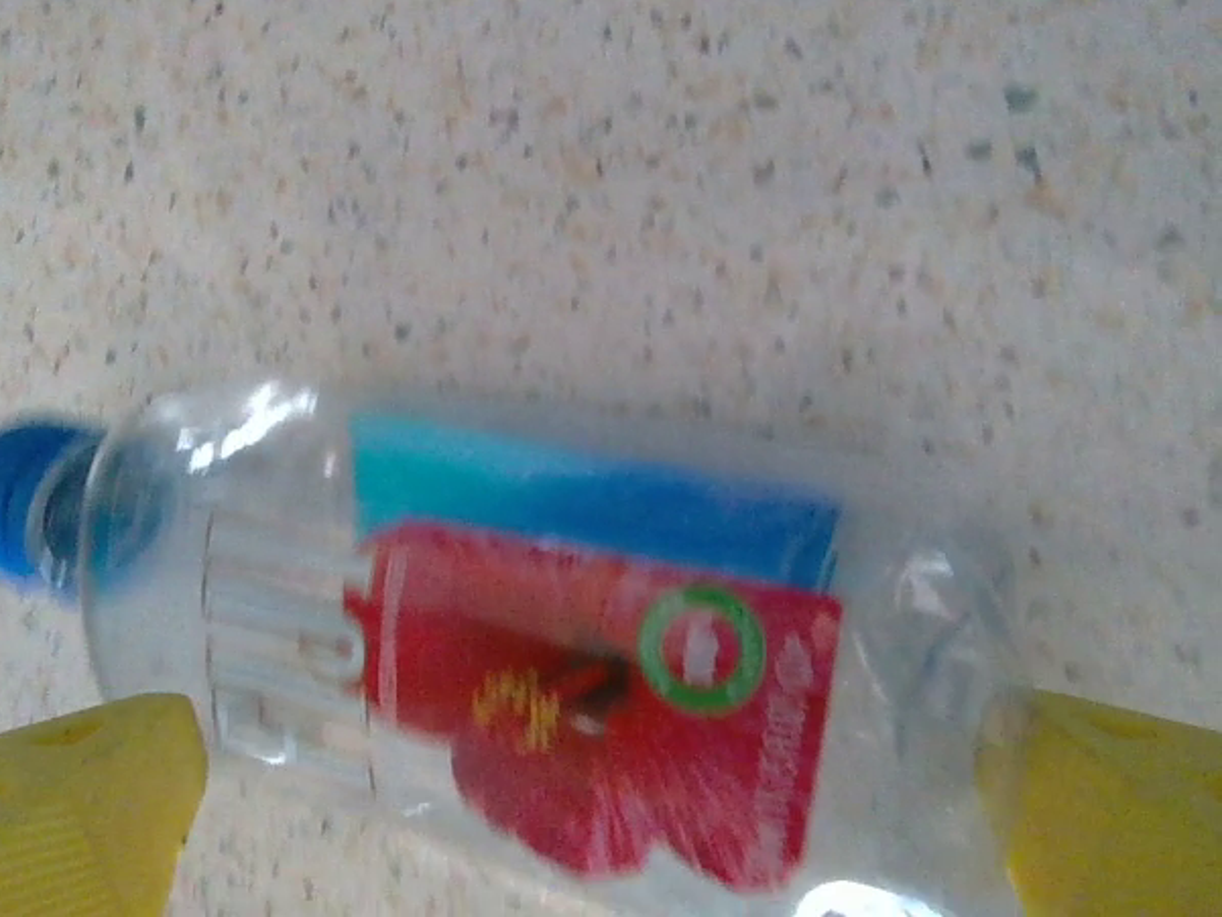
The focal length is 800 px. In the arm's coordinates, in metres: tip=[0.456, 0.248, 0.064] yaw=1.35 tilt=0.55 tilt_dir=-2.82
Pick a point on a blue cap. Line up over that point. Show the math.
Blue cap: at (3, 501)
Where the gripper would land: (669, 634)
Error right in the image ≈ -0.104 m
Error up in the image ≈ 0.026 m
Image right, in the arm's axes = (cos(yaw), sin(yaw)) = (cos(1.35), sin(1.35)) = (0.219, 0.976)
Image up, in the arm's axes = (-sin(yaw), cos(yaw)) = (-0.976, 0.219)
Move = error right * image right + error up * image up = -0.104 * (0.219, 0.976) + 0.026 * (-0.976, 0.219) = (-0.048, -0.096) m
Goal = tip + move = (0.456, 0.248) + (-0.048, -0.096) = (0.408, 0.152) m
Distance to move = sqrt((-0.048)^2 + (-0.096)^2) = 0.107 m
Lined up already (within 0.02 m)? 0.107 >= 0.02, so no
